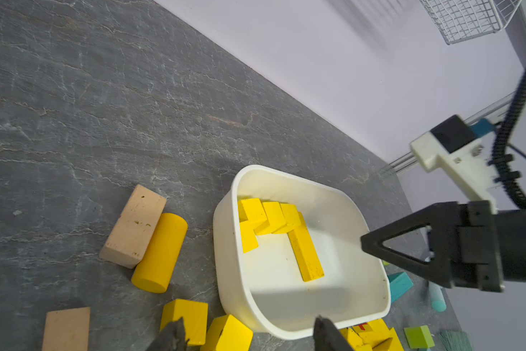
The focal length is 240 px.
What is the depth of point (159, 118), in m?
0.305
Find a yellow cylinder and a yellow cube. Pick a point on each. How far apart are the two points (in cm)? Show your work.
Yellow cylinder: at (153, 271), depth ~ 19.6 cm
Yellow cube: at (230, 336), depth ~ 20.7 cm
Gap across the image ~ 8.3 cm
Depth gap = 20.7 - 19.6 = 1.1 cm
Total distance = sqrt(gap across the image**2 + depth gap**2) = sqrt(8.3**2 + 1.1**2) = 8.4 cm
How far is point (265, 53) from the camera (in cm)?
51.5
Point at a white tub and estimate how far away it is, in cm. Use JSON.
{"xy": [278, 304], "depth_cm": 28.9}
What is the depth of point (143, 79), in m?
0.318
